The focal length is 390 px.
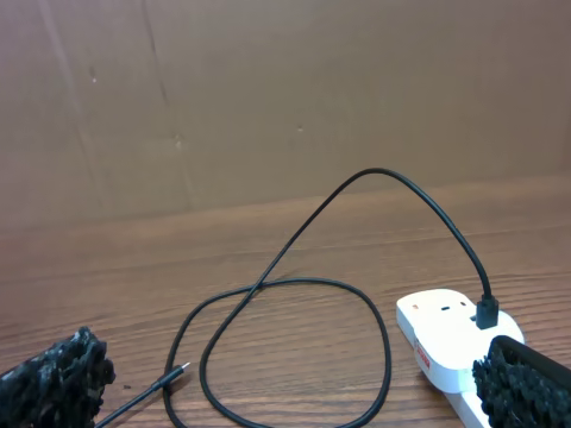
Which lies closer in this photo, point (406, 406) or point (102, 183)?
point (406, 406)

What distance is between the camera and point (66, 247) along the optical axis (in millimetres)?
587

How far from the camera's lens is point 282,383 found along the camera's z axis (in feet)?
1.021

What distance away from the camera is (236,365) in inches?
13.18

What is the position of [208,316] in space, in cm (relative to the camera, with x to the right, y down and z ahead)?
(-7.8, 10.5, 39.9)

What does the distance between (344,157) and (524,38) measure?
30.4cm

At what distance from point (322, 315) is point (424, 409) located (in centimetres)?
12.9

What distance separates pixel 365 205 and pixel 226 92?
0.269 m

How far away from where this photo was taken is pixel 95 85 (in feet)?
1.892

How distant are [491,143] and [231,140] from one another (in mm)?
411

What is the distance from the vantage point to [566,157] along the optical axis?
0.601 m

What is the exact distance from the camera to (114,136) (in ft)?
1.991

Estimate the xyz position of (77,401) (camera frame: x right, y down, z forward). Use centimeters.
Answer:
(-4.4, 4.0, 8.4)

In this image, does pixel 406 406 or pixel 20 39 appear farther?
pixel 20 39

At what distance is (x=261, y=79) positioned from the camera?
56.7 cm

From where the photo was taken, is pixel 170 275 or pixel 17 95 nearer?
pixel 170 275

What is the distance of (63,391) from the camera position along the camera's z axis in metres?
0.079

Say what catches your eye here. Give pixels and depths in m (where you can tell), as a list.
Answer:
- cardboard wall (280, 96): 0.577 m
- strip (437, 327): 0.268 m
- cable (264, 277)
